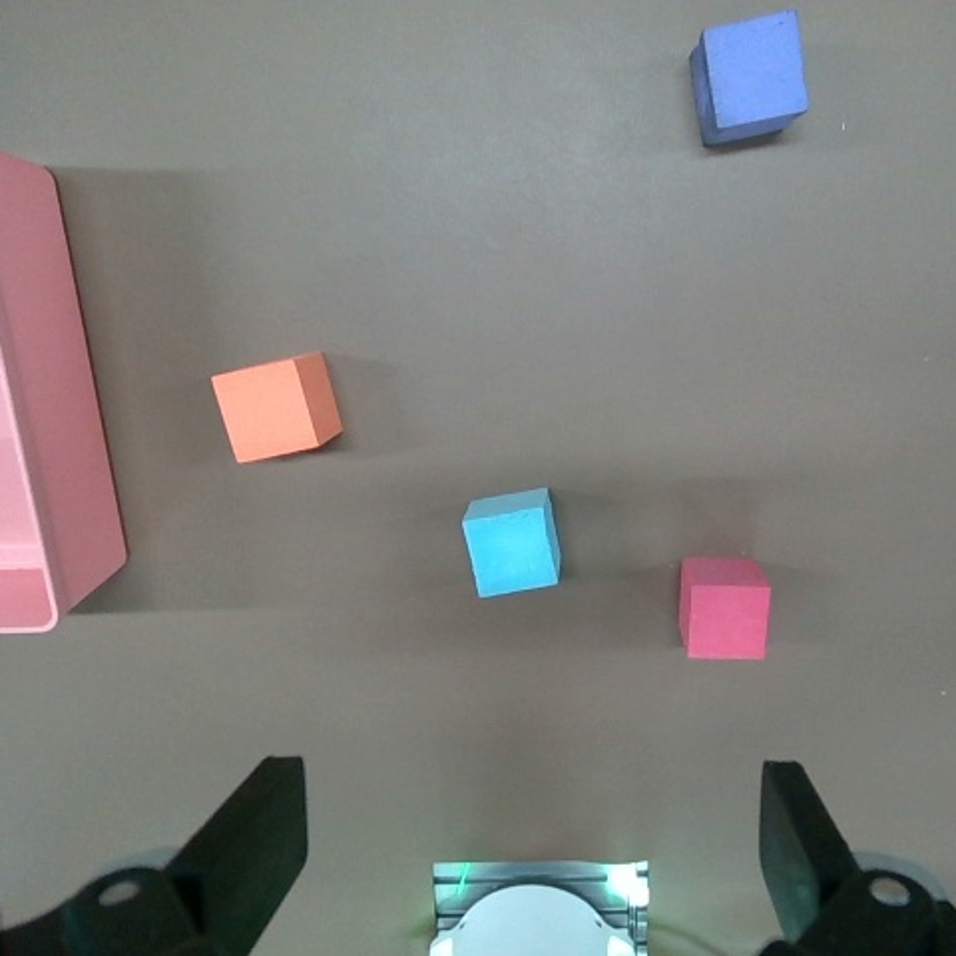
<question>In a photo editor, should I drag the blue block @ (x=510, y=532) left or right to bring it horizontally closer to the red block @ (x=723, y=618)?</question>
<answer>right</answer>
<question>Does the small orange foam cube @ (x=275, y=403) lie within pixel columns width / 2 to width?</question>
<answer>no</answer>
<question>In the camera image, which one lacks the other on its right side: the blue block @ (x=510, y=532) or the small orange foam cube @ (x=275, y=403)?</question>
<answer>the blue block</answer>
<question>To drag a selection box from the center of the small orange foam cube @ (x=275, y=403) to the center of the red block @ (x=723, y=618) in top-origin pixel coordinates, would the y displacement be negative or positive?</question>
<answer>positive</answer>
